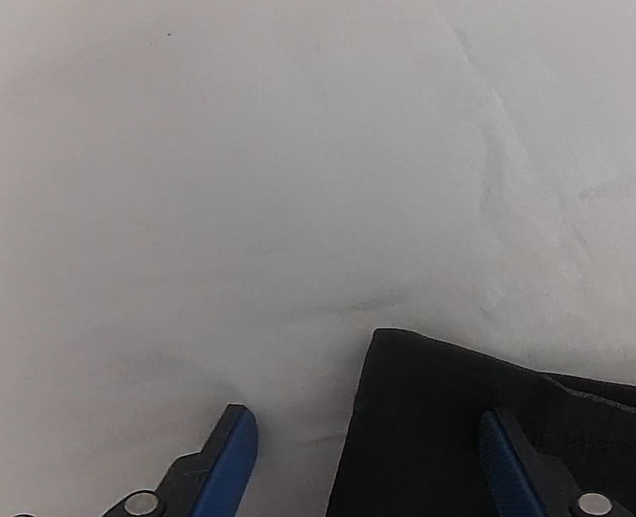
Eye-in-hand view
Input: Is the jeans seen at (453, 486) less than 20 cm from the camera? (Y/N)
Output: Y.
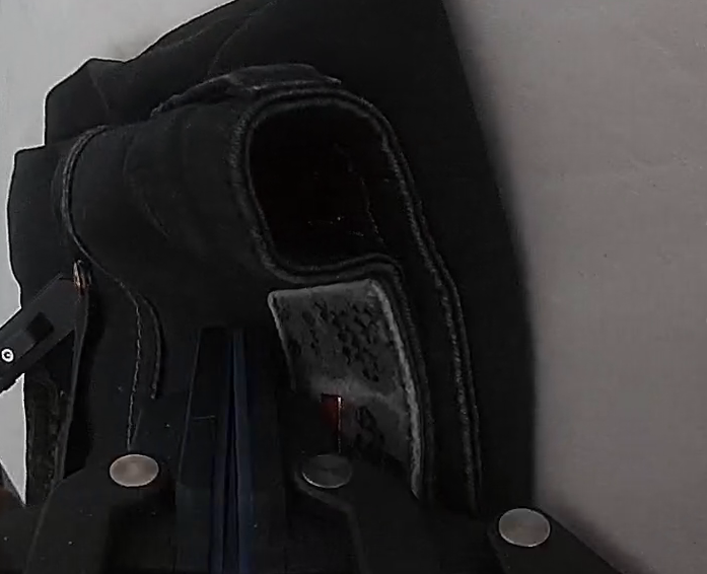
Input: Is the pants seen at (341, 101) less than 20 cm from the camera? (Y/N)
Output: Y.
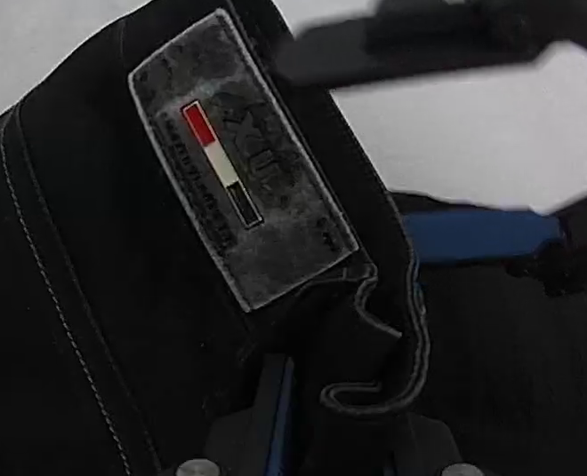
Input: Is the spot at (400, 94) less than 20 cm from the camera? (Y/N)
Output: N.
